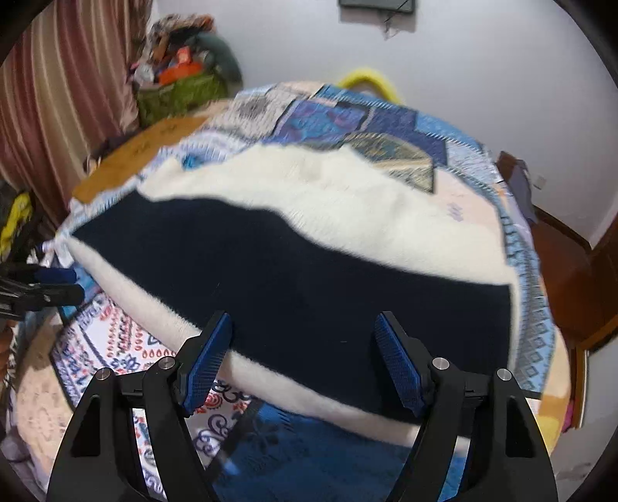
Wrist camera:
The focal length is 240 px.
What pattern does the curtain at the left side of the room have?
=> Vertical stripes
Estimate how far from the lens the spot at pixel (274, 98) is. Measure in cm.
=> 57.1 centimeters.
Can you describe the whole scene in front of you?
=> A cream and dark navy garment is spread out across a bed covered with a patchwork-style cloth of mixed prints. Black gripper fingers with blue pads reach in from the bottom, and another black device shows at the left edge. Behind the bed are a pale wall, a striped curtain and a pile of assorted items in the corner.
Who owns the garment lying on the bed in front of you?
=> I can't tell from the photo who owns it.
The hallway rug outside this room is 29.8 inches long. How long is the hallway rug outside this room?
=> The hallway rug is 29.8 inches long.
